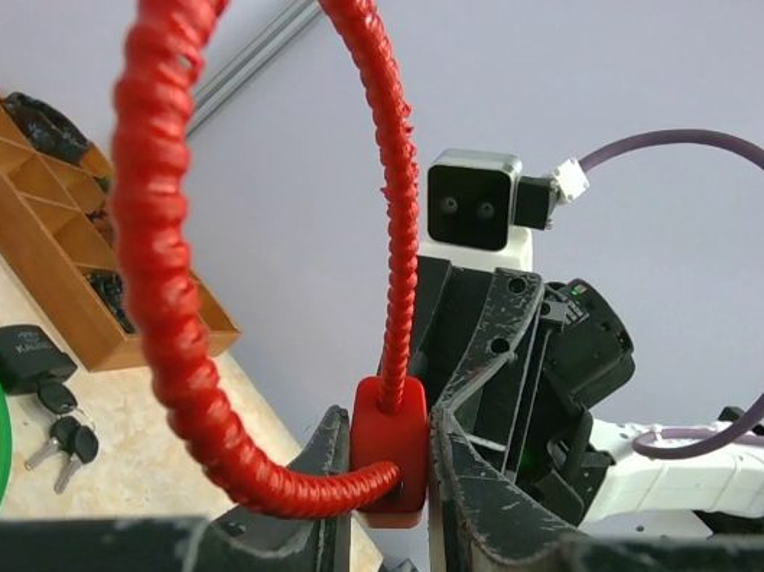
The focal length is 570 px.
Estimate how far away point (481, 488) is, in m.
0.091
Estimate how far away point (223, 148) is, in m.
0.868
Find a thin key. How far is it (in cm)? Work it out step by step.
Pixel: (57, 397)
Opposite edges: (42, 383), (70, 412)
Size in pixels = sqrt((70 - 42)^2 + (412 - 383)^2) = 40 px
Physical size: about 3.0 cm
Distance = focal length * physical size / size in pixels = 570 * 3.0 / 40 = 42.8 cm
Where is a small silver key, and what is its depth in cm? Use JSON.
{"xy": [62, 429], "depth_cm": 42.1}
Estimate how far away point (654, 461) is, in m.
0.389
